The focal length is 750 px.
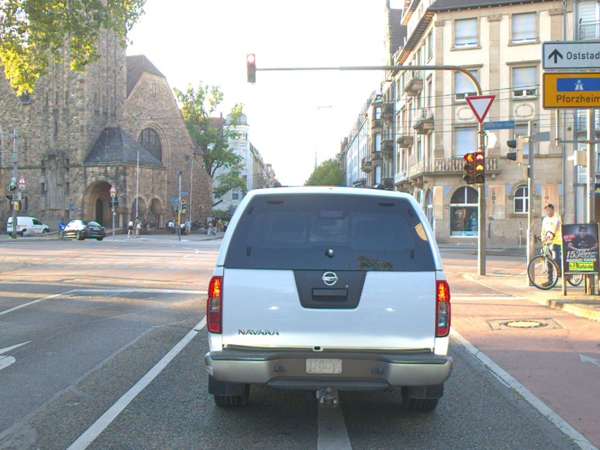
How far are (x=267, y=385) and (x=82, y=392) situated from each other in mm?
2325

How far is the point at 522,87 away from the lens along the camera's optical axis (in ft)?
161

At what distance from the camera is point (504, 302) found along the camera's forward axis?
13.2 metres

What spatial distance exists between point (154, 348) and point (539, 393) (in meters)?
4.37

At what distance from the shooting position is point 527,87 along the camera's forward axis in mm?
49071

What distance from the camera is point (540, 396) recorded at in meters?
6.63

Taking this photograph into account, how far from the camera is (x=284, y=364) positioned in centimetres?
524

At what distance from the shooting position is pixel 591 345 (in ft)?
28.7

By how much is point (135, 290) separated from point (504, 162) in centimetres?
3826

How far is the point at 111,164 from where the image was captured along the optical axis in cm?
7628

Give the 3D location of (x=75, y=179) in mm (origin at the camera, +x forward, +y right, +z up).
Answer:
(78277, -23050, 4428)

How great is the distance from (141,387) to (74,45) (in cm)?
1862

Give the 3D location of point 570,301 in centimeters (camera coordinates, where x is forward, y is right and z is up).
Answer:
(1201, 441, -118)

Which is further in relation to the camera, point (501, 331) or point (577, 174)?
point (577, 174)

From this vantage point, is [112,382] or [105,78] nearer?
[112,382]

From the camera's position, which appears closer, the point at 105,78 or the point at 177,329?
the point at 177,329

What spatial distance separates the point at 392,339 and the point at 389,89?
76.2 m

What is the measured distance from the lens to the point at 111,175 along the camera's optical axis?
7630 cm

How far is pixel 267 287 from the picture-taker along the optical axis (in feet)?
17.2

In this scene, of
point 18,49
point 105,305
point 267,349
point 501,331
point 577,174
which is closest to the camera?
point 267,349

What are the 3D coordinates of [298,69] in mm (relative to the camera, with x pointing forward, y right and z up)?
(21930, -37, 4313)

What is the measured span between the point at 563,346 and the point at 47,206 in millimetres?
76821

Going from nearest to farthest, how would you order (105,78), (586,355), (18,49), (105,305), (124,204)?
1. (586,355)
2. (105,305)
3. (18,49)
4. (124,204)
5. (105,78)
